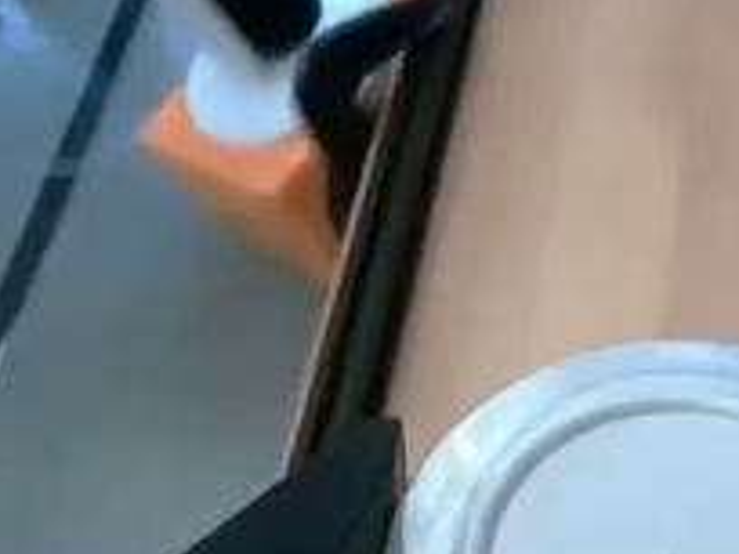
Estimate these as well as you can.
[request] In three-dimensional space, how far apart are pixel (197, 211) and pixel (345, 447)? A rough figure will do. Answer in a sentence.
[reply] As the crow flies, pixel (197, 211) to pixel (345, 447) is 1.9 metres.
[request] Which one is farther, camera-wise: pixel (157, 512) or pixel (610, 530)? Answer in a sentence.
[reply] Of pixel (157, 512) and pixel (610, 530), the one farther from the camera is pixel (157, 512).
[request] Give me the depth of pixel (81, 269). A rough figure will do. Answer in a sentence.
[reply] The camera is separated from pixel (81, 269) by 2.0 metres.
[request] Depth reading at pixel (345, 447)? A rough figure will do. Answer in a sentence.
[reply] As far as I can tell, pixel (345, 447) is 0.1 metres from the camera.
[request] Estimate the camera's range to pixel (632, 251). A rough figure will do. Answer in a sentence.
[reply] The distance between the camera and pixel (632, 251) comes out to 0.4 metres.
